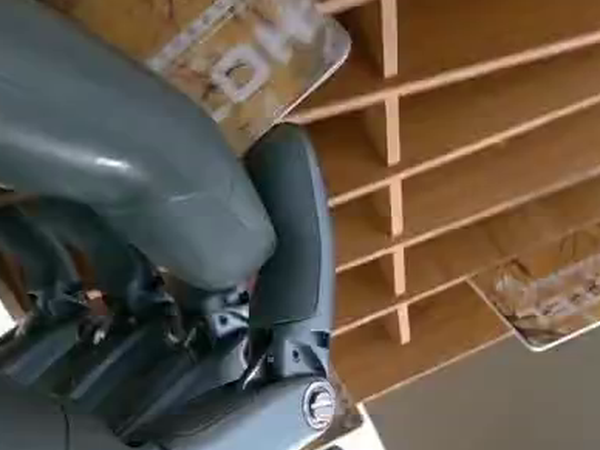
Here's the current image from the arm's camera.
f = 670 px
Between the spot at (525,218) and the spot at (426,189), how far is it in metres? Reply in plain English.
I get 0.048 m.

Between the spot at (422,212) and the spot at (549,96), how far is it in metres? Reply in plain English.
I get 0.050 m.

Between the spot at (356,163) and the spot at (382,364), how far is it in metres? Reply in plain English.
I get 0.091 m.

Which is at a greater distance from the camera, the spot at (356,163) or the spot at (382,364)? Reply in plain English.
The spot at (382,364).

